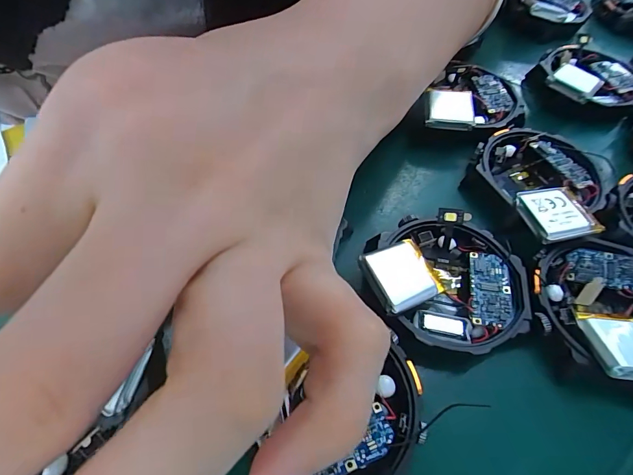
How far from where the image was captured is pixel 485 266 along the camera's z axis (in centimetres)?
12.8

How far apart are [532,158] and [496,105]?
30mm

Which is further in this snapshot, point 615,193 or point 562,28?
point 562,28

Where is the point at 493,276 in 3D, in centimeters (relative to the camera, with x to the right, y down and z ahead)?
(5.8, 1.3, 12.5)

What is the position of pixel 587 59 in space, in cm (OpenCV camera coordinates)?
(14.5, -9.5, 20.3)

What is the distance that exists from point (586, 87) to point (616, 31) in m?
0.088

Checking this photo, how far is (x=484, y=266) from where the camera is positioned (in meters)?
0.128

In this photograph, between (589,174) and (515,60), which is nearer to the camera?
(589,174)

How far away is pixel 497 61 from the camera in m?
0.223

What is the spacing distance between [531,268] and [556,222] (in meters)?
0.018

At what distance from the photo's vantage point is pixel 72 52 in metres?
0.201

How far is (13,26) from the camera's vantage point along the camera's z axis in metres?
0.179

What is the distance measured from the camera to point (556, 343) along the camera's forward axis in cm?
11.4

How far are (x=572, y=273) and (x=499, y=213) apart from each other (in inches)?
1.27

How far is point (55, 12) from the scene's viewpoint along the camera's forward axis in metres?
0.175

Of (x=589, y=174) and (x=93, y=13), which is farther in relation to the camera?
(x=93, y=13)

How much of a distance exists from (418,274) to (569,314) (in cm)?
4.7

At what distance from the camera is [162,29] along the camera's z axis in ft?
0.682

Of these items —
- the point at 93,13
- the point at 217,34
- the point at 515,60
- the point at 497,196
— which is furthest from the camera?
the point at 515,60

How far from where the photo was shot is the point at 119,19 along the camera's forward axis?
19.0 cm

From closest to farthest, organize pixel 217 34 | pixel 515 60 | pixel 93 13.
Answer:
pixel 217 34 < pixel 93 13 < pixel 515 60

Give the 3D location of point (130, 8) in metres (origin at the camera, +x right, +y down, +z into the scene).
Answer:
(-0.093, -0.114, 0.189)

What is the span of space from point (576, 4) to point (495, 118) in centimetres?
13.6
